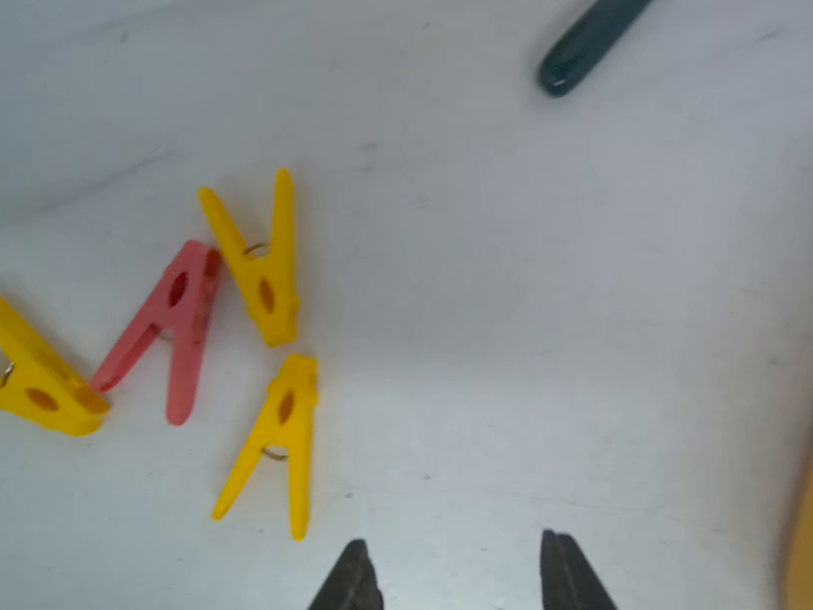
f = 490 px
Is the yellow clothespin at pixel column 39, row 389 positioned less than 9 cm from the arm's fingertips? -> no
left or right of the jaws: the green-handled gold spoon -> For the green-handled gold spoon, it's right.
how should the end effector move to reach the red clothespin at pixel column 176, row 309, relative to itself -> Move 8.6 cm left, 0.7 cm up and 7.5 cm forward.
What's the approach-axis offset to the green-handled gold spoon from the fingertips? -> That'd be 13.4 cm.
